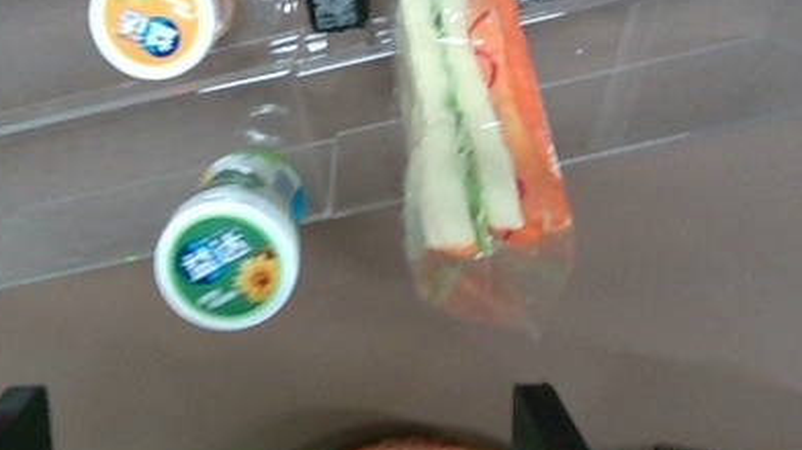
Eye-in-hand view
Looking down the gripper's axis, the fingertips are behind the sandwich located at 483,121 by 15.0 cm.
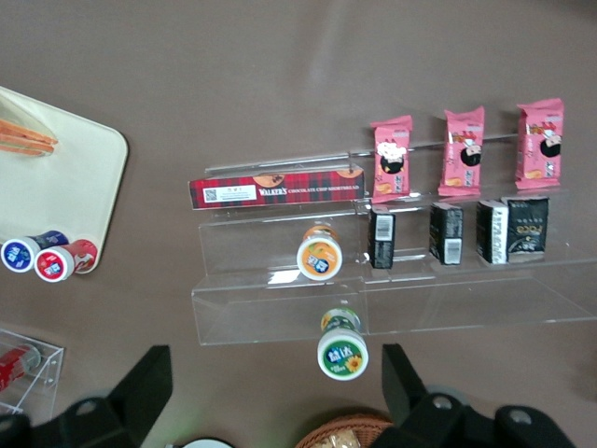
Looking down the gripper's axis, the fingertips are behind the green-lidded cup by 22.2 cm.
